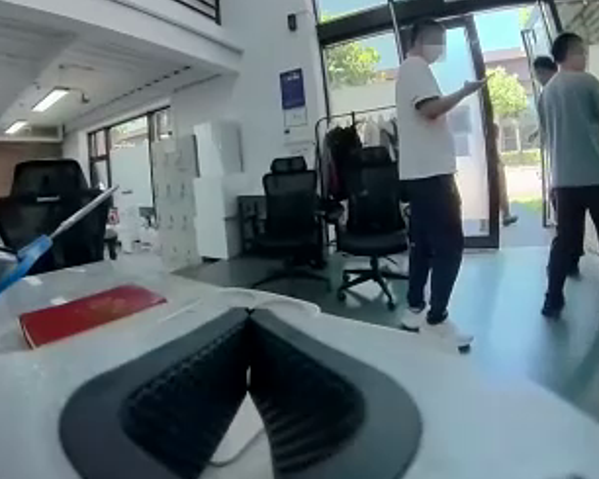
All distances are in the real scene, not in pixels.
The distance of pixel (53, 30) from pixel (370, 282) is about 3.70 metres.
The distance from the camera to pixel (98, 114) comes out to 4.41 metres.
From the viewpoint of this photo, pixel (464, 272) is 2.47 metres away.
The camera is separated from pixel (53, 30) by 1.71 metres.
